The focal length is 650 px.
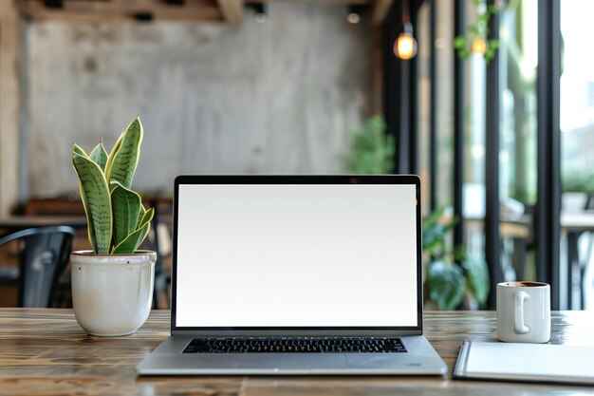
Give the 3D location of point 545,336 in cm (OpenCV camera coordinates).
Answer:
(41, 23, 107)

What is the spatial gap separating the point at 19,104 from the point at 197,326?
624cm

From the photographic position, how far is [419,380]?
878 millimetres

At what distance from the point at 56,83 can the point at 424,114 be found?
405cm

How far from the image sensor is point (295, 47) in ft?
23.6

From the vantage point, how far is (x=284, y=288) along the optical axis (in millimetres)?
1114

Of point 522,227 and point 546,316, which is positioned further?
point 522,227

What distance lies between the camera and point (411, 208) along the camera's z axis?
1.13 m

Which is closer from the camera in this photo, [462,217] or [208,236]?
[208,236]

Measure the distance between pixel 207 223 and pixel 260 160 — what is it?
6.03 meters

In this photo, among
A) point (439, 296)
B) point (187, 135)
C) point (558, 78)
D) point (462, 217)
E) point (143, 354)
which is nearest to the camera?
point (143, 354)

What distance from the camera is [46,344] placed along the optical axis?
1088 mm

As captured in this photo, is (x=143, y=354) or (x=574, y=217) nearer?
(x=143, y=354)

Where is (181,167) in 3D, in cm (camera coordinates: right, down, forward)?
(-125, -33, 707)

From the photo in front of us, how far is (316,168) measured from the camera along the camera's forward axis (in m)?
7.13

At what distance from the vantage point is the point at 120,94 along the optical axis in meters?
7.09

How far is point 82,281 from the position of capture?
1.12 m

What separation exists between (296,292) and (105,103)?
6.43 m

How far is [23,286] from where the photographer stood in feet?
6.56

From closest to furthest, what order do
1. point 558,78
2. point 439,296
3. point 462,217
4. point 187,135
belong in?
point 558,78 < point 439,296 < point 462,217 < point 187,135

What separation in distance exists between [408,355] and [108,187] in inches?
22.6

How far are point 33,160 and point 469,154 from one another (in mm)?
4919

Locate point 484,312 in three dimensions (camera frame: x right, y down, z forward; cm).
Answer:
(40, 25, 140)
